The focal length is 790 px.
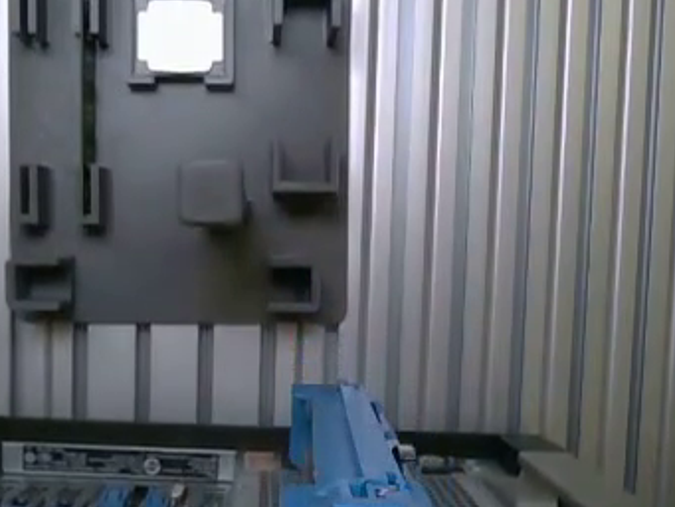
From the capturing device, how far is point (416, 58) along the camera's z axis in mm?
510

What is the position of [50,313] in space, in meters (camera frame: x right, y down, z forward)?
(-0.177, 0.037, 0.473)

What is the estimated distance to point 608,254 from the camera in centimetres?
51.8

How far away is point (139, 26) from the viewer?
1.545 feet

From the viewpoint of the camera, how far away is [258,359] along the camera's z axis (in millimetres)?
489

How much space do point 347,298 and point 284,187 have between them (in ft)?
0.284

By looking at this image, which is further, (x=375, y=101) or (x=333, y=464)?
(x=375, y=101)

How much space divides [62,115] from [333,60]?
169mm

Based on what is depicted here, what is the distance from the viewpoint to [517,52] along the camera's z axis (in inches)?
20.42

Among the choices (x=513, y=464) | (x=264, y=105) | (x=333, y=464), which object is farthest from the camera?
(x=264, y=105)

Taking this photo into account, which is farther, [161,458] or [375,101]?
[375,101]

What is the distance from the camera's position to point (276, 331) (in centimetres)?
49.1

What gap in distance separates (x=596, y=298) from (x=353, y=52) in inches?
8.71

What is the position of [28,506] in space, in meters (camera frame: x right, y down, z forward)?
(-0.137, 0.112, 0.331)

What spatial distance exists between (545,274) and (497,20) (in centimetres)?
16.4

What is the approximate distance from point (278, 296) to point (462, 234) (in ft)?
0.420

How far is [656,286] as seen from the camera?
1.708ft

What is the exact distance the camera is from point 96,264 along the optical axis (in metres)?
0.472

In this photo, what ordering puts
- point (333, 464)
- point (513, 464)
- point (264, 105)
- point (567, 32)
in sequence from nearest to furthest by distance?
point (333, 464) → point (513, 464) → point (264, 105) → point (567, 32)

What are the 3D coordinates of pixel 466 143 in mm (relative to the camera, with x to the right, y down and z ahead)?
(81, -69, 511)

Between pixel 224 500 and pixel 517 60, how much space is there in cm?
32.9

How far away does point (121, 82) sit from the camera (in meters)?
0.477

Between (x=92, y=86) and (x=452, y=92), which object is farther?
(x=452, y=92)
